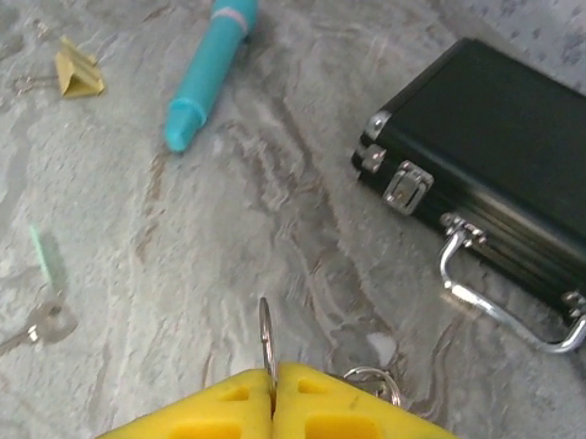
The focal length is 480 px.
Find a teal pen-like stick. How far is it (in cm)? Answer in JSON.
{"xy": [209, 64], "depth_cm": 41.7}
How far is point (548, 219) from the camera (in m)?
0.313
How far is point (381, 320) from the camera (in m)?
0.316
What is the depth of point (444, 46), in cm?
58.4
